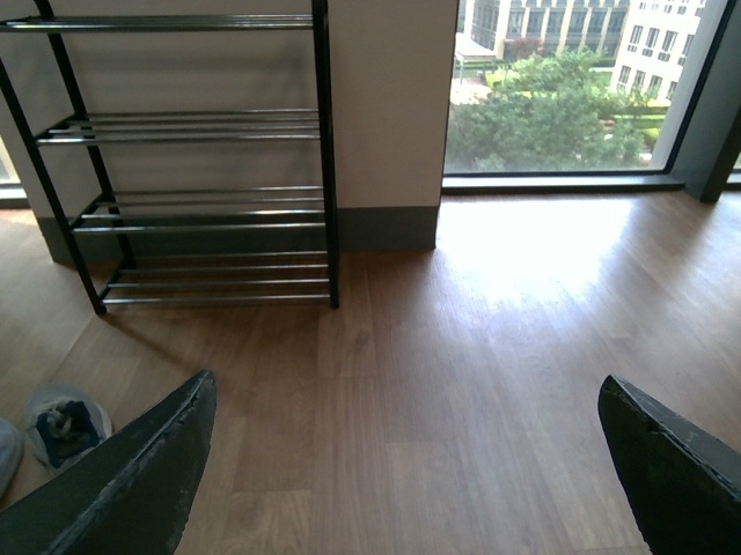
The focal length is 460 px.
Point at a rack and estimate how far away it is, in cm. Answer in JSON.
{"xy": [140, 271], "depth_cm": 105.8}
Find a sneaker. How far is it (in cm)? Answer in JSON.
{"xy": [65, 422], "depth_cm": 63.6}
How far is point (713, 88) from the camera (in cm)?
131.5
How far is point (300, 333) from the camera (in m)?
0.899
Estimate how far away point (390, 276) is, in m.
1.073
